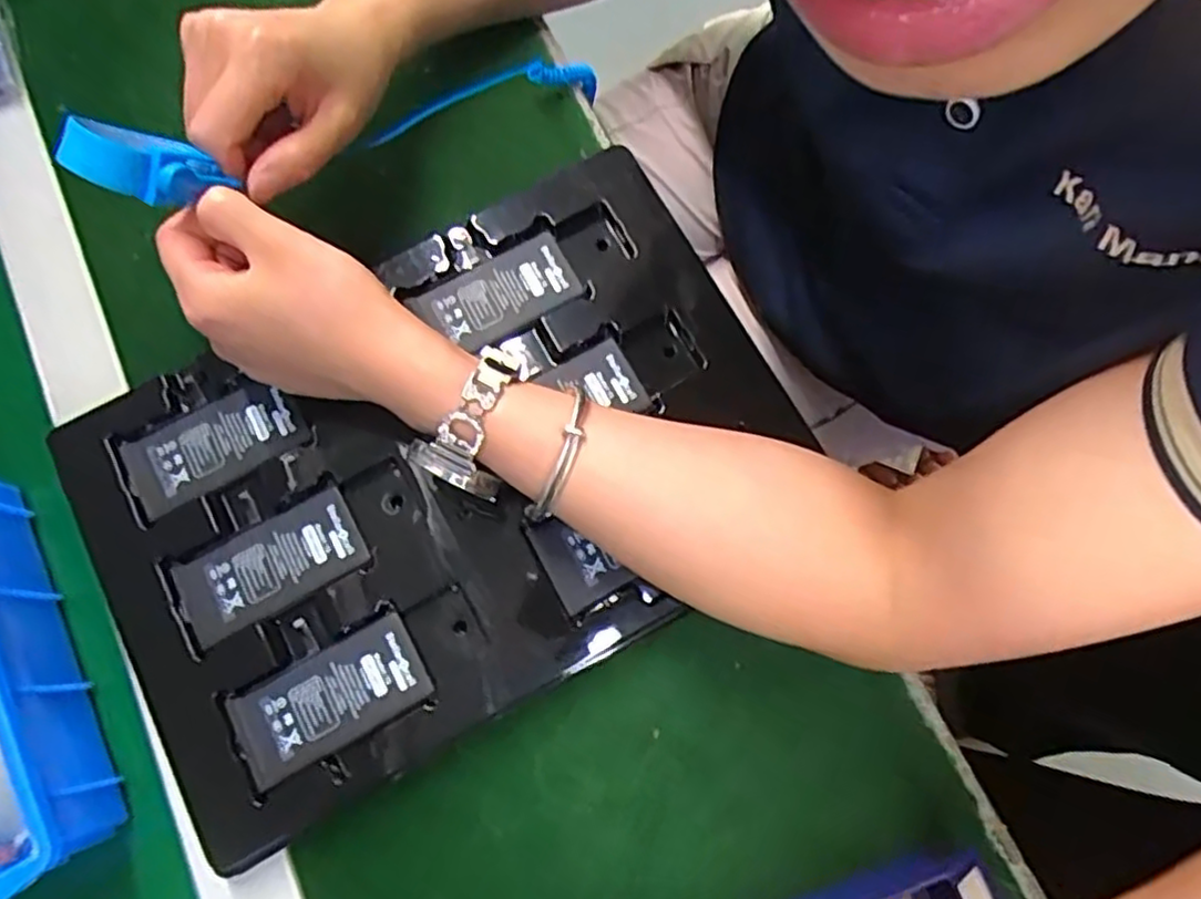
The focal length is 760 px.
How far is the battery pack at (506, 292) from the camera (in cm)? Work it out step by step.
Edges: (434, 328), (568, 262)
True size: about 7.8 cm
Apparent size = sqrt((568 - 434)^2 + (328 - 262)^2) = 149 px
Distance = focal length * true size / apparent size = 760 * 7.8 / 149 = 39.8 cm
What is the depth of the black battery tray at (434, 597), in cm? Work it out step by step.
Edges: (134, 674), (757, 351)
True size: about 35.3 cm
Apparent size = sqrt((757 - 134)^2 + (674 - 351)^2) = 702 px
Distance = focal length * true size / apparent size = 760 * 35.3 / 702 = 38.2 cm
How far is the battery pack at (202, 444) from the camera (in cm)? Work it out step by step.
Edges: (129, 487), (292, 405)
True size: about 9.0 cm
Apparent size = sqrt((292 - 129)^2 + (487 - 405)^2) = 182 px
Distance = focal length * true size / apparent size = 760 * 9.0 / 182 = 37.6 cm
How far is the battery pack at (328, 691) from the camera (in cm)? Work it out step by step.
Edges: (239, 749), (418, 653)
True size: about 9.3 cm
Apparent size = sqrt((418 - 239)^2 + (749 - 653)^2) = 203 px
Distance = focal length * true size / apparent size = 760 * 9.3 / 203 = 34.8 cm
